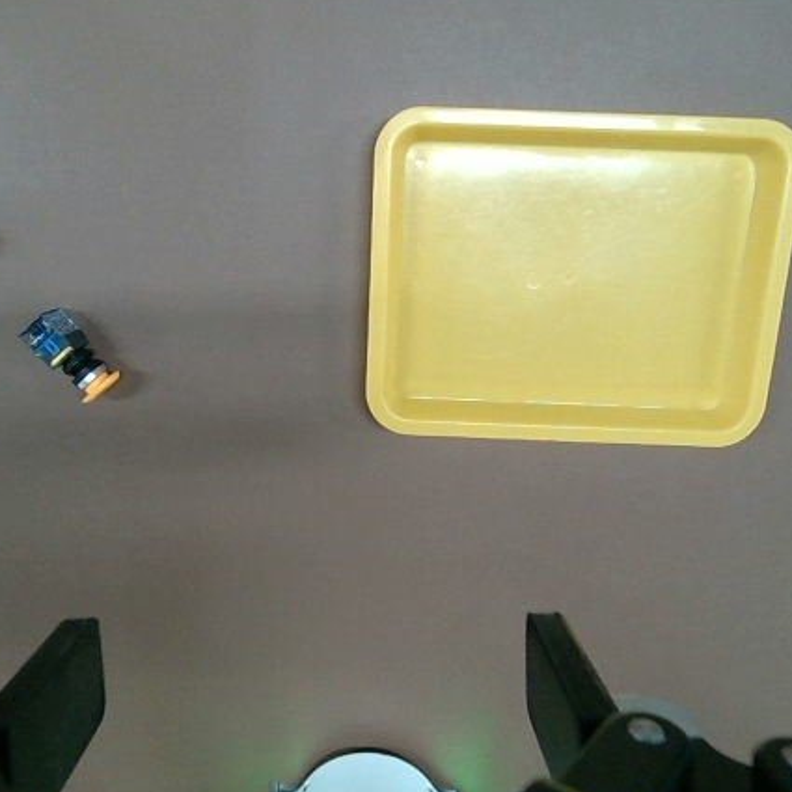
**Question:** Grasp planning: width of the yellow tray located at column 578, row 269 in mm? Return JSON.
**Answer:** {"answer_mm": 337}

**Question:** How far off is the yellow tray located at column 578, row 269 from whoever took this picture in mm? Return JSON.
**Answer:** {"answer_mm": 601}

